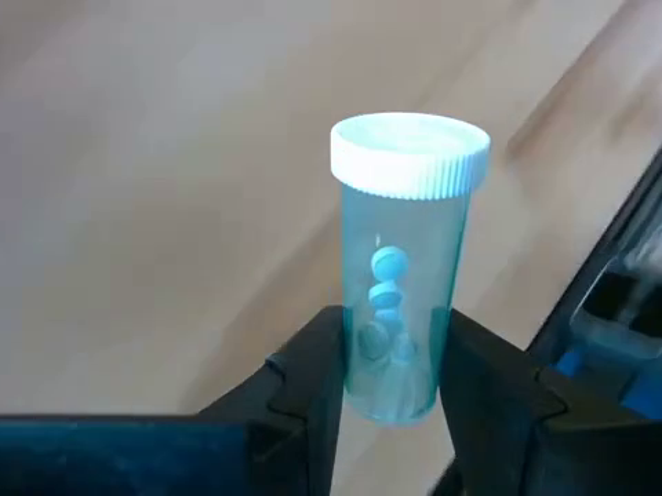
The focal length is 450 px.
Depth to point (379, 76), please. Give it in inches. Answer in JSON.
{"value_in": 6.0}

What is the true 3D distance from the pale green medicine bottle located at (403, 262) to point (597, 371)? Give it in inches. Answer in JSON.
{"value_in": 7.3}

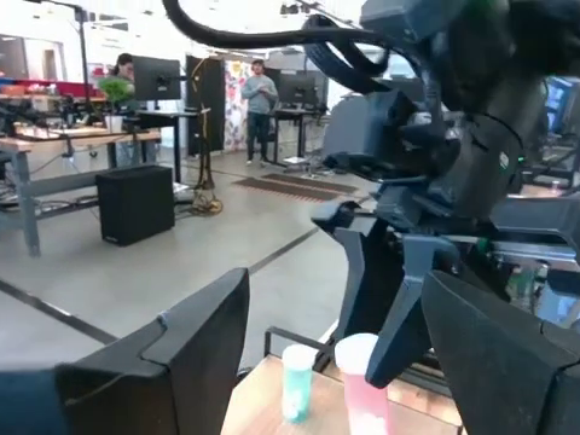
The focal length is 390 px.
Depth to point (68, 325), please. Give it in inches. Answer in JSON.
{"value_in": 85.1}

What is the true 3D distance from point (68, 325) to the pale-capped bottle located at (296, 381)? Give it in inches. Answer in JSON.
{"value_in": 88.2}

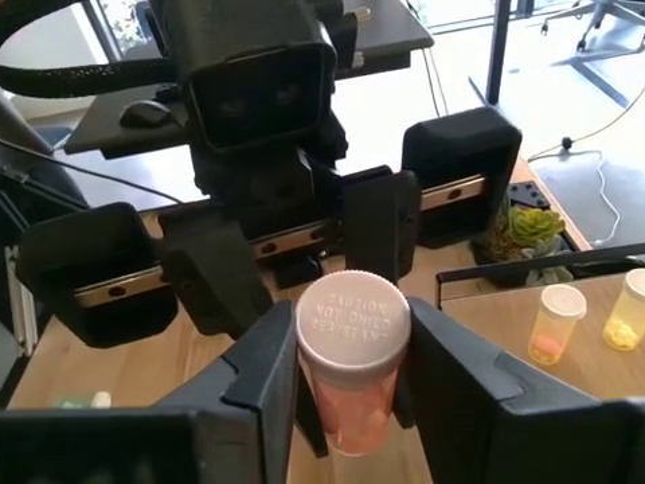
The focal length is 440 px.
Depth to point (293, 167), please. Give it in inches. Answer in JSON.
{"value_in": 6.4}

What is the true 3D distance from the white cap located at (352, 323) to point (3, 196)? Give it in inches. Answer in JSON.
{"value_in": 23.9}

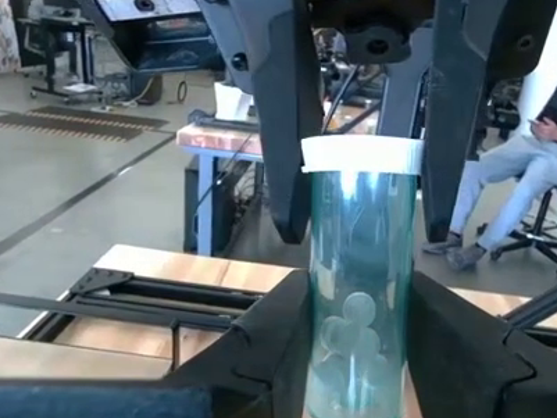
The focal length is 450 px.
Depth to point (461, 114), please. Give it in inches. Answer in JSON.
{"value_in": 4.1}

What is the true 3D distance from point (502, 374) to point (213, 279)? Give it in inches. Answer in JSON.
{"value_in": 25.4}

